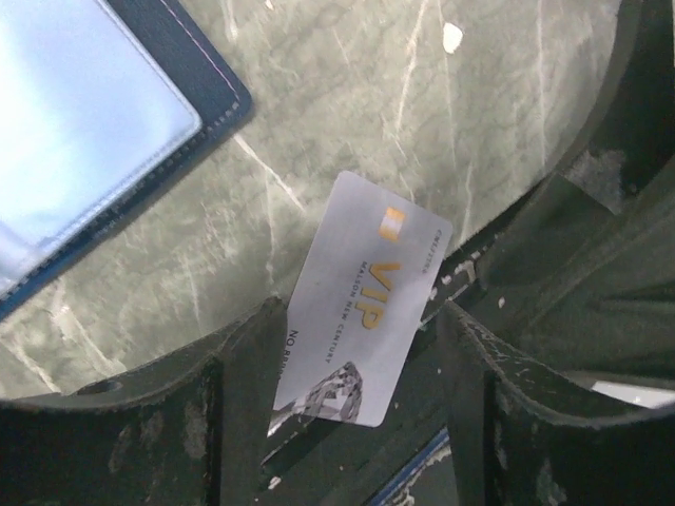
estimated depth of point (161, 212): 13.5 centimeters.
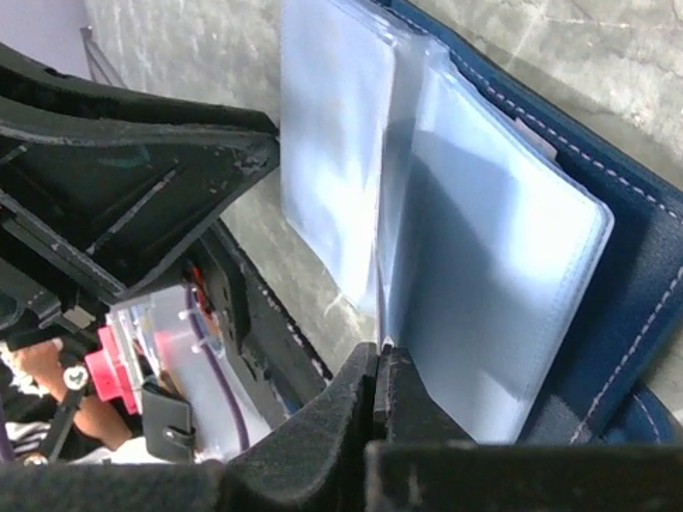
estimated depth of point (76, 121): 21.4 centimeters.
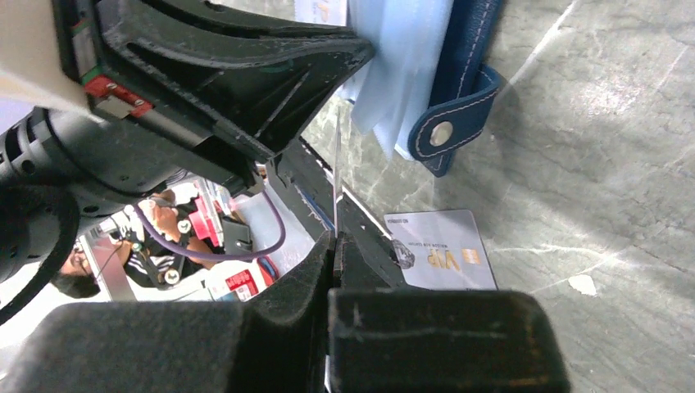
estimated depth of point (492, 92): 13.1 centimeters.
